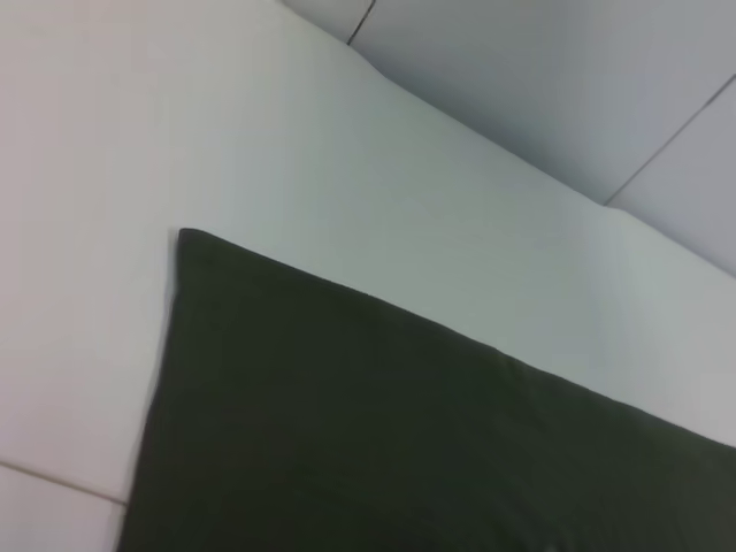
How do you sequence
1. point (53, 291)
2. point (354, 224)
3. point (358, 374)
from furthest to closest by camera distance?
point (354, 224) > point (358, 374) > point (53, 291)

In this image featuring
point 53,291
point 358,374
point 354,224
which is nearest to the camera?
point 53,291

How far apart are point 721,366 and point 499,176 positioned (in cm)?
29.8

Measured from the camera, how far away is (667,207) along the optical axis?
2.890ft

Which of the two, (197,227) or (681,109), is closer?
(197,227)

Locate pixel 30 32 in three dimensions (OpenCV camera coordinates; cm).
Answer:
(-22.1, -16.7, 47.5)

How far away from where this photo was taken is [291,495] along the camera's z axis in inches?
13.28

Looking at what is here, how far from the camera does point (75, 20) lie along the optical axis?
0.51 metres

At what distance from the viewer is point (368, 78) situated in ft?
2.40

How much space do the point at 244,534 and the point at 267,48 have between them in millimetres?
471

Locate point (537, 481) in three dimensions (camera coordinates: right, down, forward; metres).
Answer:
(0.112, 0.127, 0.444)

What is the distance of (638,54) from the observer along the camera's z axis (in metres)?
0.75

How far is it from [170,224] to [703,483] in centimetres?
44.1

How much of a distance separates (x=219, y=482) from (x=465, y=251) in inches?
13.27

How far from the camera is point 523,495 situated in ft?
1.41

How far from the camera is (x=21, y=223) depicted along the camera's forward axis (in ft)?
1.20

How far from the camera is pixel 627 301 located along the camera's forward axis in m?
0.70

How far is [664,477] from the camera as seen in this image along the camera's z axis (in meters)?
0.52

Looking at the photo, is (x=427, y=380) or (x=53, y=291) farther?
(x=427, y=380)

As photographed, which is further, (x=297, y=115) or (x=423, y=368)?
(x=297, y=115)

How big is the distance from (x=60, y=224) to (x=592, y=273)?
51.4 cm

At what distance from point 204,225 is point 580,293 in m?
0.38

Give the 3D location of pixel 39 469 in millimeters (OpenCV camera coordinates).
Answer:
(-130, 77, 286)
